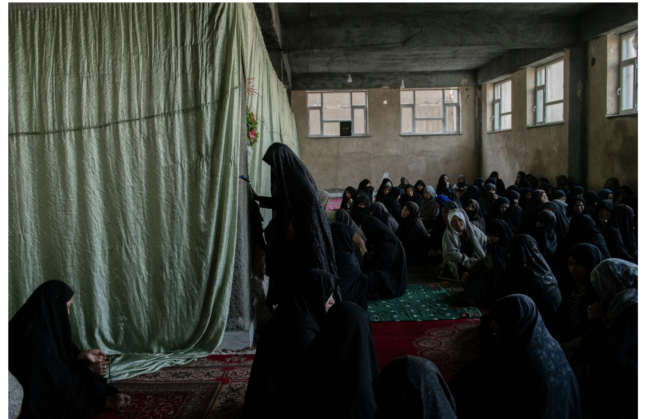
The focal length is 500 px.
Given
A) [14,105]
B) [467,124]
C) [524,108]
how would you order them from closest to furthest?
[14,105], [524,108], [467,124]

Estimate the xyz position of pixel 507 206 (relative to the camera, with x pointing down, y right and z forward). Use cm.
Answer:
(-4, 234, 638)

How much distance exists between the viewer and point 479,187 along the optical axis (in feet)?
33.5

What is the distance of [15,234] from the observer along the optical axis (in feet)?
10.3

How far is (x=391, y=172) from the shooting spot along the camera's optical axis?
14.7 metres

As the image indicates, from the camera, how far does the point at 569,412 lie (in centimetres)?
193

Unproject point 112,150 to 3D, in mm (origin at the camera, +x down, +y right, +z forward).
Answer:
(-366, -1311, 3141)

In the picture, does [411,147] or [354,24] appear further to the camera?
[411,147]

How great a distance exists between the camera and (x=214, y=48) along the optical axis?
3.13 meters

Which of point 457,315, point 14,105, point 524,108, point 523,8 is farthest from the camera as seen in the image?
point 524,108

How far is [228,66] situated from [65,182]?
125 centimetres

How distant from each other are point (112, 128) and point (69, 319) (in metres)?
1.23

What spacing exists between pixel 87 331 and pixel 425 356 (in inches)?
84.9

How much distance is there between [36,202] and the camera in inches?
124

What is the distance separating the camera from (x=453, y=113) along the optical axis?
48.2 feet

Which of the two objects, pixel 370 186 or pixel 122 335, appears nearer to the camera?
pixel 122 335

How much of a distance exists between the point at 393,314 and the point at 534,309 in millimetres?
2090

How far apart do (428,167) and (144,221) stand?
12.3m

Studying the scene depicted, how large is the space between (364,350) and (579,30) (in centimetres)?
920

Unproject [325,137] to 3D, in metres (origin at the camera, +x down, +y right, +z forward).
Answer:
(-2.08, 0.09, 14.56)

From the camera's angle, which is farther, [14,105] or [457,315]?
[457,315]

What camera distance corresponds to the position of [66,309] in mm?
2418

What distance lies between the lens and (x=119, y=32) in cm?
311
